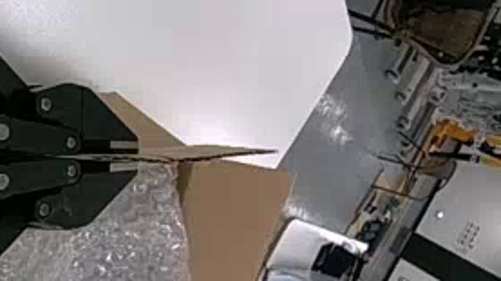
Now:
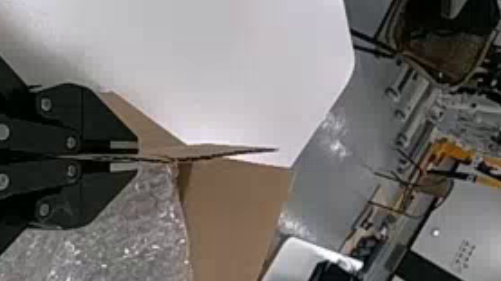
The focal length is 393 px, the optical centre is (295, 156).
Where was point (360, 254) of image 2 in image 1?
[365, 238]
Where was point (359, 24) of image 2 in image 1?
[356, 4]
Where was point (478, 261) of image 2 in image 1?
[483, 242]
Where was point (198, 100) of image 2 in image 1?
[192, 75]
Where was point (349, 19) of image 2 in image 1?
[347, 0]
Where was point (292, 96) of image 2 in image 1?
[288, 72]
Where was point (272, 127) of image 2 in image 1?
[269, 104]
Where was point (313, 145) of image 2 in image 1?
[314, 131]
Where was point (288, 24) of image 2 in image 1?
out of view
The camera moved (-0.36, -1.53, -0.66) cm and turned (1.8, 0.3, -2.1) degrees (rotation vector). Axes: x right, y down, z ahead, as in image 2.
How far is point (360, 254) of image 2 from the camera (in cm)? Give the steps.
Match in image 1: (365, 238)
Lens distortion: small
Corrected for the turn = (365, 238) rotated by (-1.8, -0.3, 2.1) degrees = (360, 253)
Shift in y = 253 - 254 = -1 px, too small to triangulate
Depth ≈ 521.0 cm
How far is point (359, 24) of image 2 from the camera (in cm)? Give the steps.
Match in image 1: (356, 4)
Lens distortion: small
Corrected for the turn = (356, 4) rotated by (-1.8, -0.3, 2.1) degrees = (358, 20)
Shift in y = 20 - 24 = -4 px, too small to triangulate
Depth ≈ 238.7 cm
